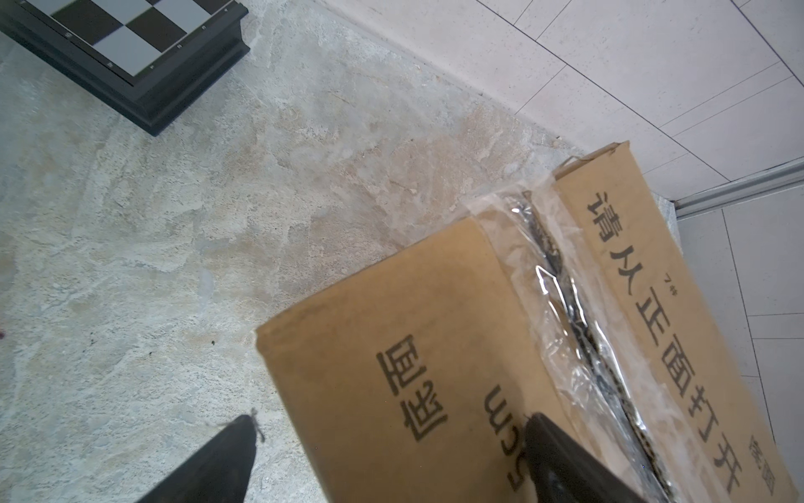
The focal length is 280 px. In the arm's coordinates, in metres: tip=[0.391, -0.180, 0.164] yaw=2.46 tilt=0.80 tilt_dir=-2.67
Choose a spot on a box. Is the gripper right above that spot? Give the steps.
Box: pixel (411, 376)
Where the gripper would land: (386, 430)
Gap right in the picture: about 0.000 m
Gap up in the picture: about 0.018 m
Picture right, in the arm's axes = (cos(yaw), sin(yaw)) = (cos(2.46), sin(2.46)) = (-0.777, 0.630)
Picture up, in the arm's axes = (-sin(yaw), cos(yaw)) = (-0.630, -0.777)
Move = gap right * picture right + gap up * picture up = 0.000 * (-0.777, 0.630) + 0.018 * (-0.630, -0.777) = (-0.011, -0.014) m
New position = tip + move = (0.391, -0.180) + (-0.011, -0.014) = (0.380, -0.194) m
Length of the move = sqrt((-0.011)^2 + (-0.014)^2) = 0.018 m
Lined up (within 0.02 m)? 0.018 < 0.02, so yes
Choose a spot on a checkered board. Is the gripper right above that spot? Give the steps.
Checkered board: pixel (130, 34)
Where the gripper would land: (386, 430)
Gap right in the picture: about -0.149 m
Gap up in the picture: about 0.231 m
Picture right, in the arm's axes = (cos(yaw), sin(yaw)) = (cos(2.46), sin(2.46)) = (-0.777, 0.630)
Picture up, in the arm's axes = (-sin(yaw), cos(yaw)) = (-0.630, -0.777)
Move = gap right * picture right + gap up * picture up = -0.149 * (-0.777, 0.630) + 0.231 * (-0.630, -0.777) = (-0.030, -0.273) m
New position = tip + move = (0.391, -0.180) + (-0.030, -0.273) = (0.361, -0.453) m
Length of the move = sqrt((-0.030)^2 + (-0.273)^2) = 0.275 m
Lined up (within 0.02 m)? 0.275 >= 0.02, so no
